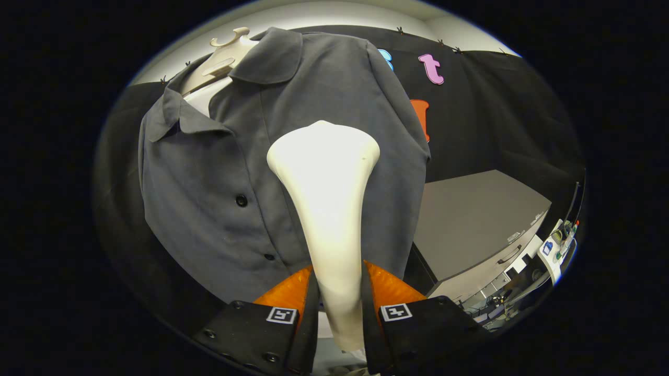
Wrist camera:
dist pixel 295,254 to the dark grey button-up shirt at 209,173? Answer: 7.2 in.
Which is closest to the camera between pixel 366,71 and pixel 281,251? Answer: Pixel 366,71.
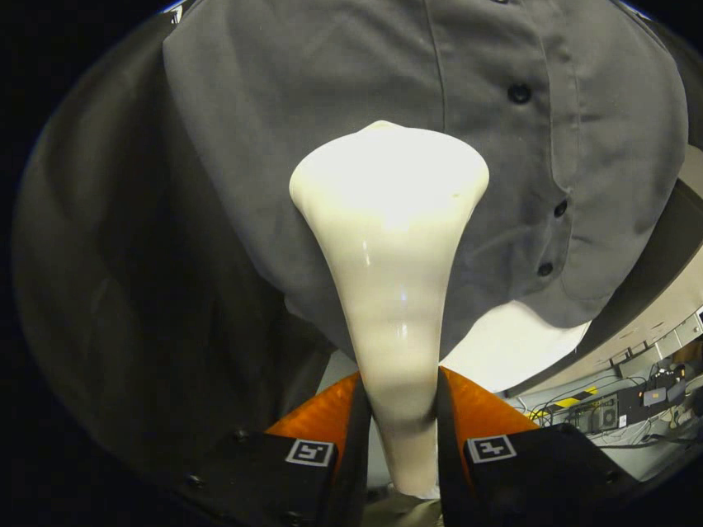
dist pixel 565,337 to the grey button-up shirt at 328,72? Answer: 17.7 in.
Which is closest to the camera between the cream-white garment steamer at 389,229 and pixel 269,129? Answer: The cream-white garment steamer at 389,229.
